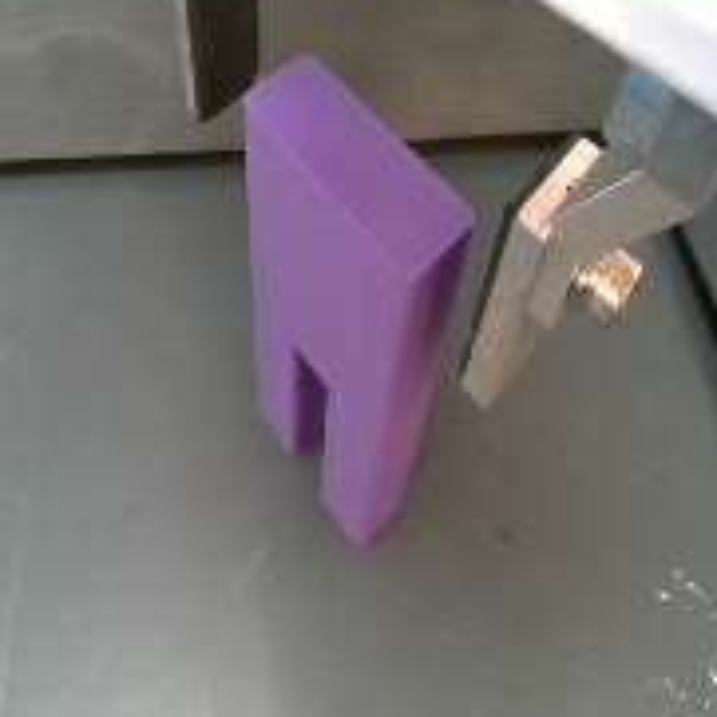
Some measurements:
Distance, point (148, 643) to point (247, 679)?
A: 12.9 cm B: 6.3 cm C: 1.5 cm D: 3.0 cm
D: 3.0 cm
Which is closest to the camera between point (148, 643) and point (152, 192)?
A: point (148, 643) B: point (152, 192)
A: point (148, 643)
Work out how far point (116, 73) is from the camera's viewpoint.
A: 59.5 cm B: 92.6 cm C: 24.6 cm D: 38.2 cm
C: 24.6 cm
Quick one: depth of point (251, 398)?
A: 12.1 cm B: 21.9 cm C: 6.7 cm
B: 21.9 cm
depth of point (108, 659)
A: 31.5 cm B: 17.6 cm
B: 17.6 cm
